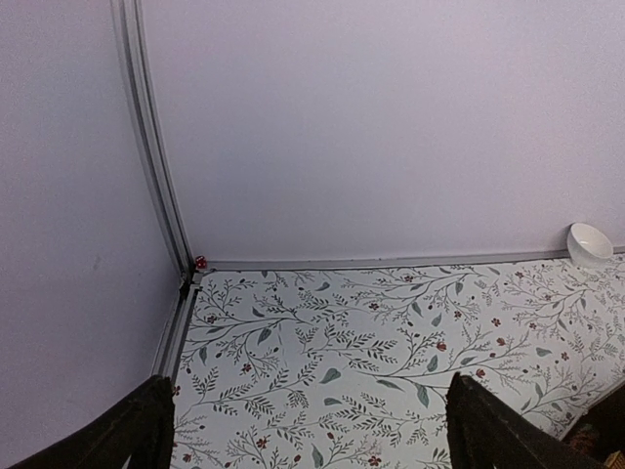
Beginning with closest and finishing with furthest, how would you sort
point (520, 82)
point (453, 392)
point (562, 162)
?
point (453, 392) < point (520, 82) < point (562, 162)

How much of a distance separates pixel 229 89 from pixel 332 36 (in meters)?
0.160

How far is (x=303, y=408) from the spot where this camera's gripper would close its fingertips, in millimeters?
345

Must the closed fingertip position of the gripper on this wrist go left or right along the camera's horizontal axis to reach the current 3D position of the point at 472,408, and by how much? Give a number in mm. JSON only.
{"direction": "right", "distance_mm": 44}

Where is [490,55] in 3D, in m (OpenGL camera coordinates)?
(0.268, 0.258, -0.396)

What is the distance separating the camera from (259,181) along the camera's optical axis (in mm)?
525

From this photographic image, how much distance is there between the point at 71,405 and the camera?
0.262 meters

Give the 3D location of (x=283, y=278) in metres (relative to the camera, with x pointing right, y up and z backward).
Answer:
(-0.045, -0.085, -0.575)

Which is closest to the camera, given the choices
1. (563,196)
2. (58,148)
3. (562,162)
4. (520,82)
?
(58,148)

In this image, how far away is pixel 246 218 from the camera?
56.7 centimetres

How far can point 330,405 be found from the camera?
0.391m

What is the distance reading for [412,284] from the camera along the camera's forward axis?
1.827 ft

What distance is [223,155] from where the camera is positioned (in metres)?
0.496

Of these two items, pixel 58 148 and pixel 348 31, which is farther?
pixel 348 31

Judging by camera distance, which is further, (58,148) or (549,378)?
(549,378)

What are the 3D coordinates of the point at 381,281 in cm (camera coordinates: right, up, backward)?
(12.5, -9.0, -56.5)

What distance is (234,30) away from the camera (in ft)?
1.256

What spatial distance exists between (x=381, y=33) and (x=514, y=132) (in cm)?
27.8

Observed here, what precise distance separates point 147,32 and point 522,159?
2.086 ft

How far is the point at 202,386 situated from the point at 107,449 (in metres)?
0.404

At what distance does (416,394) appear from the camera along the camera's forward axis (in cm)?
39.7

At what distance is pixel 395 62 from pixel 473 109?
148mm

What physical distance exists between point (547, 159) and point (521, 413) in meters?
0.435

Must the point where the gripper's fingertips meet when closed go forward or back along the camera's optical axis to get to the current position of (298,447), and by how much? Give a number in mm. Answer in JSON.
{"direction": "forward", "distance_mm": 251}

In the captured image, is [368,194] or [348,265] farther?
[348,265]

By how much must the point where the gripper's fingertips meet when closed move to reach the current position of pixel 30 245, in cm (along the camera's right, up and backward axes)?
(-25.9, 3.7, -14.0)

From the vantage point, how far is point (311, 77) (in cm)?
42.8
